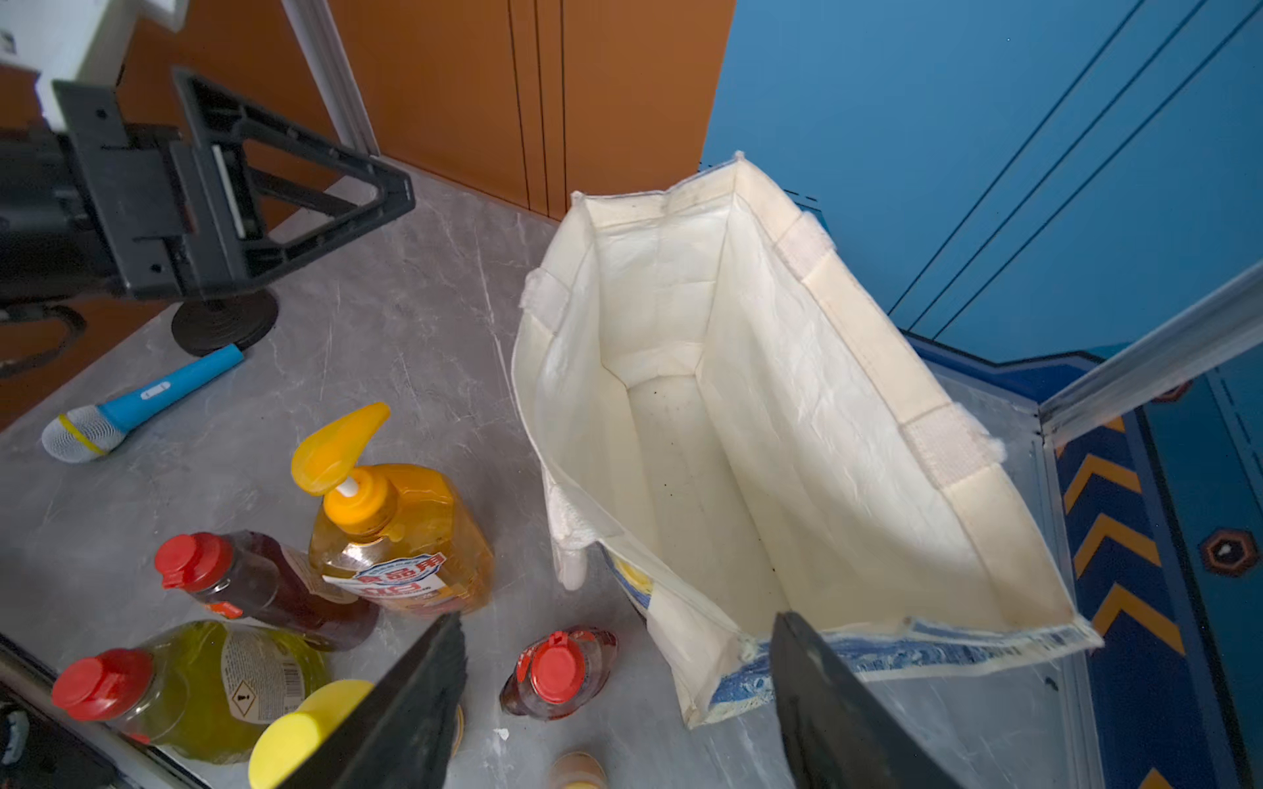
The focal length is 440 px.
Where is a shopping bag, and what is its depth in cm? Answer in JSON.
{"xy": [681, 286], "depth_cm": 46.8}
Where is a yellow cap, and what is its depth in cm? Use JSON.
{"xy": [300, 730], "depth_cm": 19.2}
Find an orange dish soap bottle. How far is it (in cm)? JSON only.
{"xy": [401, 549], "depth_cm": 28.2}
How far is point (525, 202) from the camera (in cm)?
78.4
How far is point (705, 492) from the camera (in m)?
0.508
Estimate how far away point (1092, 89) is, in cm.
40.8
